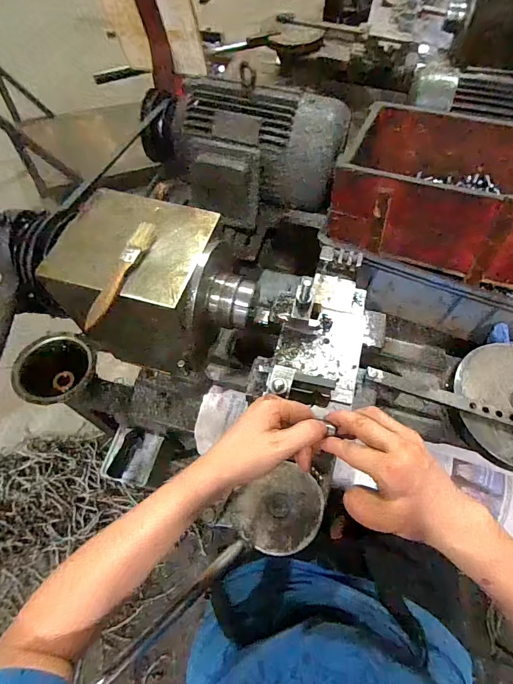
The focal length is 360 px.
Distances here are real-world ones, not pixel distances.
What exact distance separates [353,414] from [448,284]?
17.23 inches

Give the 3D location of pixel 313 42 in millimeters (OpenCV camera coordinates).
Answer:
(180, -921, 1127)

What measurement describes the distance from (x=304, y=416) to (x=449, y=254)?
0.442 metres

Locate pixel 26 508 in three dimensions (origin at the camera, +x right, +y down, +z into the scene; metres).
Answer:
(-0.710, 0.520, 1.162)

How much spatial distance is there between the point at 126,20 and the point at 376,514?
1001 mm

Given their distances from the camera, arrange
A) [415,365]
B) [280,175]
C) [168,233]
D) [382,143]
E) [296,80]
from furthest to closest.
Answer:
[296,80], [382,143], [280,175], [415,365], [168,233]

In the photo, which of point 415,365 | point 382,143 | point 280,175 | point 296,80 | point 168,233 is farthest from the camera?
point 296,80

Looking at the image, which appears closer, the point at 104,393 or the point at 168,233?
the point at 168,233

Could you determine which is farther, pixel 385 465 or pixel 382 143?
pixel 382 143

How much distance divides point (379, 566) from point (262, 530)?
1.426 feet

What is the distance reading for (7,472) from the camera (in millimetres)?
1181

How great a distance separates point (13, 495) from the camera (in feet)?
3.789

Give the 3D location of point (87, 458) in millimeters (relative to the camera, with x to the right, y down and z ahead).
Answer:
(-573, 399, 1268)

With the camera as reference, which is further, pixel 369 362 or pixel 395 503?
pixel 369 362

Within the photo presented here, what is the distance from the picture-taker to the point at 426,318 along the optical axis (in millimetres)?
726

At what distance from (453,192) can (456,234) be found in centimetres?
7.0

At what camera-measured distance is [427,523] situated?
27.2 cm

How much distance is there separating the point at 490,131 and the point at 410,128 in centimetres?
14.1

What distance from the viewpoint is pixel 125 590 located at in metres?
0.311

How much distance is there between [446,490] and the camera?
0.925 feet

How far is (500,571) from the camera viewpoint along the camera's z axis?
271mm

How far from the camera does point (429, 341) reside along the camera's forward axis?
74.5cm

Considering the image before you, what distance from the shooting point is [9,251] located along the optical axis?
0.499m
